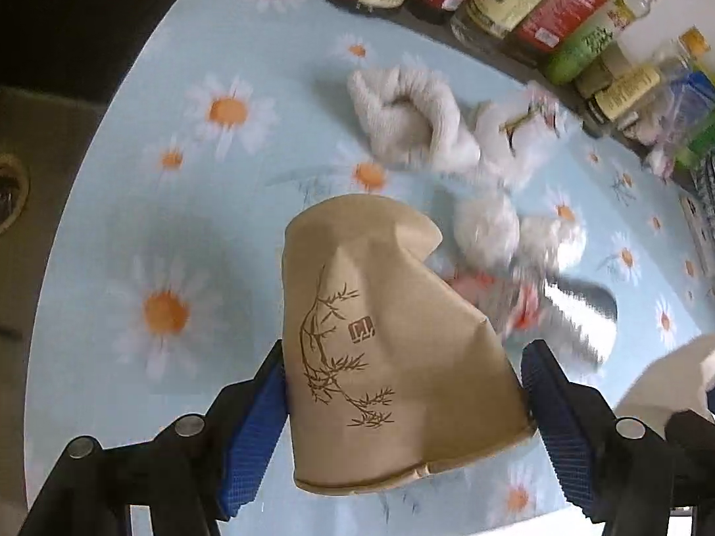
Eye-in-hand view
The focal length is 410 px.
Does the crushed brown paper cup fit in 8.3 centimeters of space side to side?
Yes.
